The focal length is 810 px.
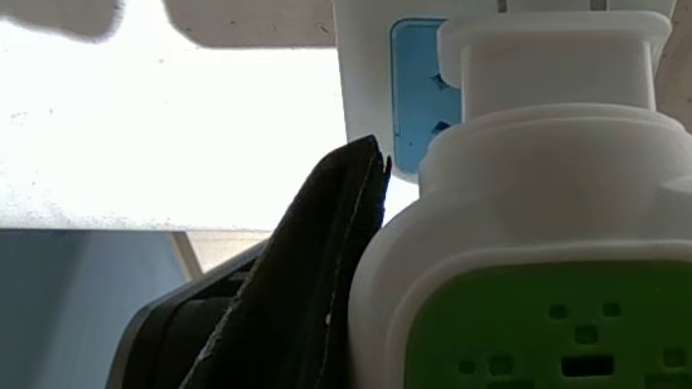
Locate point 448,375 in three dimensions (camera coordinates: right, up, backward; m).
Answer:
(0.010, -0.017, -0.076)

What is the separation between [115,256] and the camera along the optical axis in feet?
4.03

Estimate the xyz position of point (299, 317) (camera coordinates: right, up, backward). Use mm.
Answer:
(-5, -14, -95)

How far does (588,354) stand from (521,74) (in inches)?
1.41

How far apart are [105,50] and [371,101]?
5.8 centimetres

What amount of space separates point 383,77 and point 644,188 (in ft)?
0.19

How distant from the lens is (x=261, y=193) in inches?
7.52

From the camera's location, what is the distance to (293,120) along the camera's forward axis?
6.81 inches

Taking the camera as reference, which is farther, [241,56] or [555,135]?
[241,56]

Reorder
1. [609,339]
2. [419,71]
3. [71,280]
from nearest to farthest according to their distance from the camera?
[609,339] < [419,71] < [71,280]

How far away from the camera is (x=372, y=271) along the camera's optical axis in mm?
86

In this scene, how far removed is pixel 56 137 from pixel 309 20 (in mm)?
65

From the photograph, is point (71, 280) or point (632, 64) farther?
point (71, 280)

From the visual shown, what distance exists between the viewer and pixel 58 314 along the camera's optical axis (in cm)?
114.1

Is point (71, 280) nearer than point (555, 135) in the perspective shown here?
No

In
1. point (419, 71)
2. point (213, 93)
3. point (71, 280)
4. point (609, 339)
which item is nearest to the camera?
point (609, 339)

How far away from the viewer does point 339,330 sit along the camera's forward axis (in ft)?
0.30

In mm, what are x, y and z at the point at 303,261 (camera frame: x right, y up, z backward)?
(-5, -8, -100)

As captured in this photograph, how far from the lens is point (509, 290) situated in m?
0.08

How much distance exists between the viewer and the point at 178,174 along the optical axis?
0.616 ft

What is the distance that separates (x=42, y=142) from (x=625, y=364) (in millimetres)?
145

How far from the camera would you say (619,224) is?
80 millimetres
